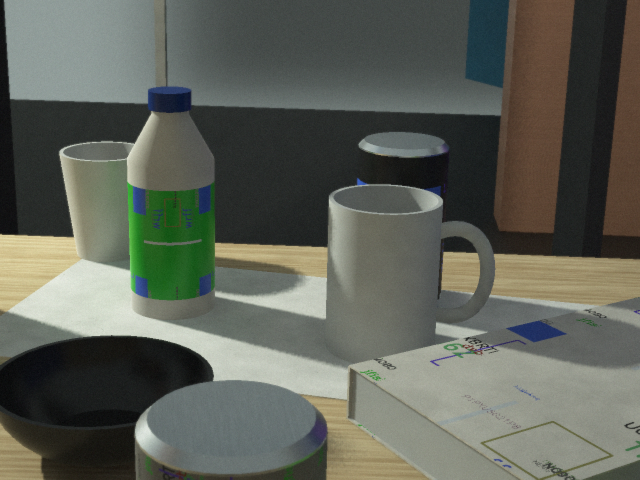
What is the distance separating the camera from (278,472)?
1.171 ft

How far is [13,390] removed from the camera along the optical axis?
2.031 ft

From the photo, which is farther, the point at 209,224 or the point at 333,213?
the point at 209,224

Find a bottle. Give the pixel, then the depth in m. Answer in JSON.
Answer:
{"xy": [171, 212], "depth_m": 0.766}

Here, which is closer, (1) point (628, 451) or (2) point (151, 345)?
(1) point (628, 451)

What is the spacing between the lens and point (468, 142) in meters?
4.665

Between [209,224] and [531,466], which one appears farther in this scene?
[209,224]

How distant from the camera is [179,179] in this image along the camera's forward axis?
29.93 inches

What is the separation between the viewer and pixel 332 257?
28.40 inches

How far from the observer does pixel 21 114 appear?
16.425 ft

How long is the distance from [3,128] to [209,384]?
1598 mm

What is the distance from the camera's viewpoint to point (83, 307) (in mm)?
809

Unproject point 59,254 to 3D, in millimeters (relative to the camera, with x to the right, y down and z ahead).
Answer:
(-217, 12, 926)

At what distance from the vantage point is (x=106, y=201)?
0.885m

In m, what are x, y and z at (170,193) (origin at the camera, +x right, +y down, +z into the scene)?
(-0.102, -0.032, 0.762)

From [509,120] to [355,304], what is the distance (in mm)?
2708

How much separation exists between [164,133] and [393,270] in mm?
188

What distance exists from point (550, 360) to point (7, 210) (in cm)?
146.3

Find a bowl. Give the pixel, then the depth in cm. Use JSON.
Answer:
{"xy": [91, 394], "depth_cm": 65.0}
